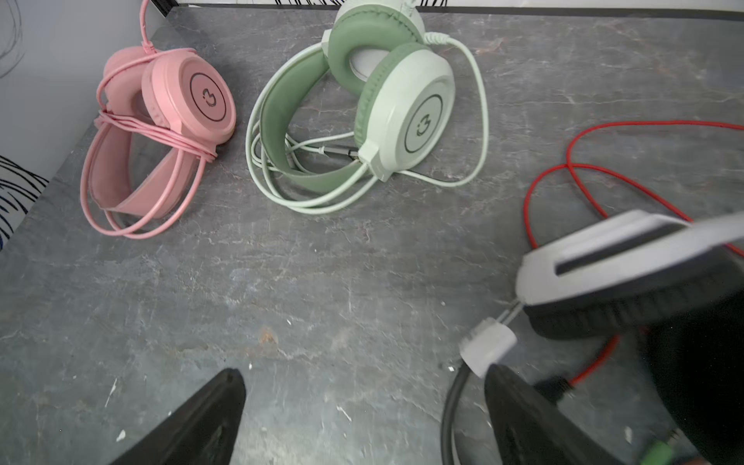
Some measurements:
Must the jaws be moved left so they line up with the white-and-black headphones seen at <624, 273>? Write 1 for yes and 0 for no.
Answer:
0
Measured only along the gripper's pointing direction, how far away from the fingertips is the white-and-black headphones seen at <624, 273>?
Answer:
Estimated 4.3 centimeters.
